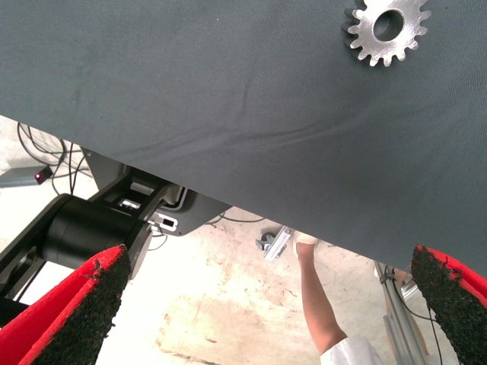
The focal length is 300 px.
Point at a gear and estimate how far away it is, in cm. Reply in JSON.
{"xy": [389, 49], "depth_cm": 16.6}
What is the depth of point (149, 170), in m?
0.247
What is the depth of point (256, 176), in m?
0.241
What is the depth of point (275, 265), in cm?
153.3
